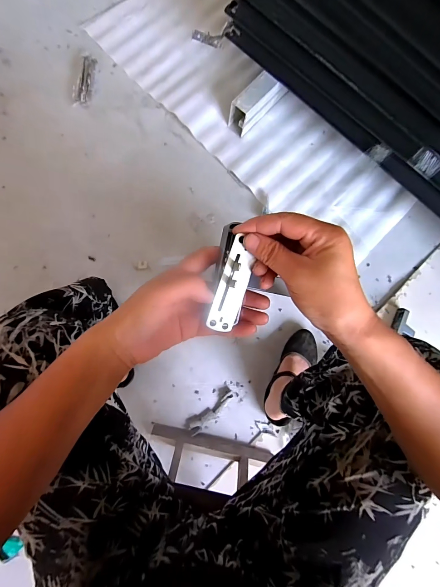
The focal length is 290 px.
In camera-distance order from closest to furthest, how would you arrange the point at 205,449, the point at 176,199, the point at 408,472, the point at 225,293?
the point at 225,293, the point at 408,472, the point at 205,449, the point at 176,199

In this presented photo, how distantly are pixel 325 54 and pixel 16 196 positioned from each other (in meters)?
0.89

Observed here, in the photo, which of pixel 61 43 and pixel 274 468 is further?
pixel 61 43

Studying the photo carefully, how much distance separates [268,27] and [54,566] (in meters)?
1.11

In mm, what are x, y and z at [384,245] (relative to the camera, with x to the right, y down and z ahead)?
(499, -147, 892)

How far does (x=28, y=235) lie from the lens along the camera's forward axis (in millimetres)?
788

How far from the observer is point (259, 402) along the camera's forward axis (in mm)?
781

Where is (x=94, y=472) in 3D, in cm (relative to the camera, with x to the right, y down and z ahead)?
(-13.8, 19.6, 31.5)

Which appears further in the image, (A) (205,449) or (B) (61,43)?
(B) (61,43)

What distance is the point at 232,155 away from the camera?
2.848 ft

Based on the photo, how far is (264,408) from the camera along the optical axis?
754mm

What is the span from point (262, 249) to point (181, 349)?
585 mm

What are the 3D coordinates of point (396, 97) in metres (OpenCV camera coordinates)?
(0.398, -0.442, 0.655)

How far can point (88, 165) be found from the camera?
2.714 feet

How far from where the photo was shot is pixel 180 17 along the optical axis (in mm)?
944

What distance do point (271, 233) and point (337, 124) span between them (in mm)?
754

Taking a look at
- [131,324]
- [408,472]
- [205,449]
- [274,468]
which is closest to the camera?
[131,324]

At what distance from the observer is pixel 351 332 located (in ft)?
0.77

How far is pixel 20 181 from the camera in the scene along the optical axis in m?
0.81

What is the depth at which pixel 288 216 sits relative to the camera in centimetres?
24.4

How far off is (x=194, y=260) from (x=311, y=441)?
0.948ft

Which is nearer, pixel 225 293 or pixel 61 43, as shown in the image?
pixel 225 293

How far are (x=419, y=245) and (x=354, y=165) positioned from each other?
314 mm
